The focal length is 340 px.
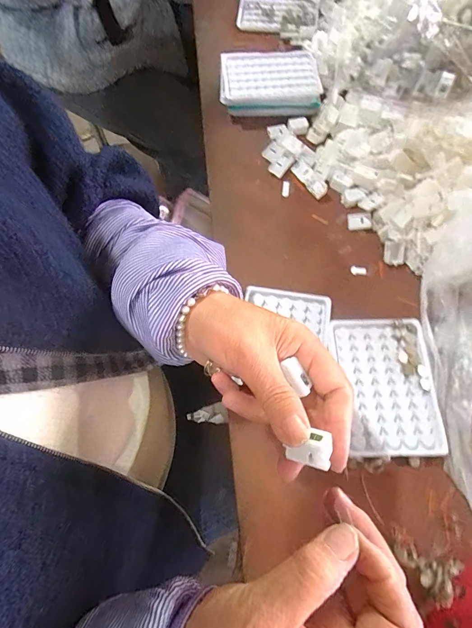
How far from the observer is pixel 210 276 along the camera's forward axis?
0.248 m

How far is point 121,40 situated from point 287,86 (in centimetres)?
50.2

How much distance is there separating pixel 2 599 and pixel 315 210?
0.440 m

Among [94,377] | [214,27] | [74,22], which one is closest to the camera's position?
[94,377]

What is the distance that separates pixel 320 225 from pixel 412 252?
0.110 metres

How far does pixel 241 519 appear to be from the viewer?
308 mm

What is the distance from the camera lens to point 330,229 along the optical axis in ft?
1.385

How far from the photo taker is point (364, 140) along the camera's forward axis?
0.428m

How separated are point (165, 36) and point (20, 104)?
725 mm

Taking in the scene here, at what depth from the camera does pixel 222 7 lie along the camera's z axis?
60.1 cm

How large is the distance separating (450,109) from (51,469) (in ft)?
1.661

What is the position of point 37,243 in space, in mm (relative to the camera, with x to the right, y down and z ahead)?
(-129, -46, 221)

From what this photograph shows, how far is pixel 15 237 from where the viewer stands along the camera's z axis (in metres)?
0.210

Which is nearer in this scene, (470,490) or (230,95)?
(470,490)

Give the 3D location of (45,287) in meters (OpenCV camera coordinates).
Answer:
(-0.130, -0.018, 0.232)

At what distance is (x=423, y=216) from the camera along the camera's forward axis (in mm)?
374

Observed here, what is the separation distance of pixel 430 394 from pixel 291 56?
494 millimetres

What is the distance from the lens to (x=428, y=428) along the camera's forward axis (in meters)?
0.319

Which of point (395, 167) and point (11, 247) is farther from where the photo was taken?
point (395, 167)

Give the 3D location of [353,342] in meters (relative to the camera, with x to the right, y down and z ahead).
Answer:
(0.120, 0.029, 0.349)

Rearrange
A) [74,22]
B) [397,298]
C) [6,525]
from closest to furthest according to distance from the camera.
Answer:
[6,525]
[397,298]
[74,22]

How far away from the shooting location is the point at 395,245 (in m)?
0.395

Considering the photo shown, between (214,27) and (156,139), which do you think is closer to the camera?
(214,27)
